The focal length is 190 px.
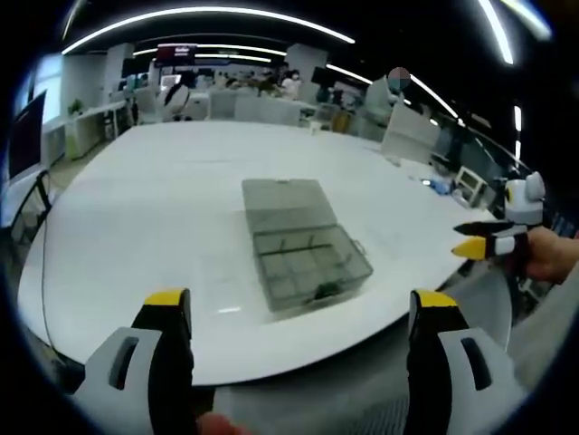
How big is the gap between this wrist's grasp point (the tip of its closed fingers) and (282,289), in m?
0.160

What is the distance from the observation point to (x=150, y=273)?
225 millimetres

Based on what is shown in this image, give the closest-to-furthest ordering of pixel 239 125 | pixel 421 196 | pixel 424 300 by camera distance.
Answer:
pixel 424 300, pixel 421 196, pixel 239 125

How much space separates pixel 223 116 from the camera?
183.5 cm

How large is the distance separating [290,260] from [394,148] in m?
1.201

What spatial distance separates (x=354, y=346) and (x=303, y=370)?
0.081 metres

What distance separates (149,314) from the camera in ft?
0.203

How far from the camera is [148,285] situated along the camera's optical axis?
0.684ft

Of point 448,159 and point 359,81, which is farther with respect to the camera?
point 359,81

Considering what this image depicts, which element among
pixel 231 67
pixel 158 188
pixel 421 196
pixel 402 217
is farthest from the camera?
pixel 231 67

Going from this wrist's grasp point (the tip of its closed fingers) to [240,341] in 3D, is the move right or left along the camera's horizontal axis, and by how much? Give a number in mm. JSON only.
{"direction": "left", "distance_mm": 68}

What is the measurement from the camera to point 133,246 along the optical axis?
24.8cm

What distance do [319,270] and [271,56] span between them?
5.178 metres

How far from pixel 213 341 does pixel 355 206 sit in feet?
1.513

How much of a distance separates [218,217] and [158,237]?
0.130m

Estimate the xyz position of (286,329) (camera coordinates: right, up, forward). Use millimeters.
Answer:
(-14, -156, 220)

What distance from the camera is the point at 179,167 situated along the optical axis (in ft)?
1.619

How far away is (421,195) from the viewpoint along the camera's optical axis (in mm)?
734

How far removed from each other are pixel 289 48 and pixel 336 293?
521.4cm

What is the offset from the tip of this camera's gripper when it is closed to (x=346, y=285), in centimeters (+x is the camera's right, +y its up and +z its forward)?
(7.4, -5.7, 13.2)

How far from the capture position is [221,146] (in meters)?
0.681

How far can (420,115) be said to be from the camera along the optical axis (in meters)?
1.047

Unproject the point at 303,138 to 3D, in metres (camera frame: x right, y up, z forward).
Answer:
(0.035, 0.397, 0.998)

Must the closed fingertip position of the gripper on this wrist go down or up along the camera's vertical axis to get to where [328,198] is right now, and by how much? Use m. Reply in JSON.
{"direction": "up", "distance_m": 0.086}

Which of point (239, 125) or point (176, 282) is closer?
point (176, 282)

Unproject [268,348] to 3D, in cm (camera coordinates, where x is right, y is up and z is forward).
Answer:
(-3.6, -17.0, 19.3)

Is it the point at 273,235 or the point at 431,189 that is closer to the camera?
the point at 273,235
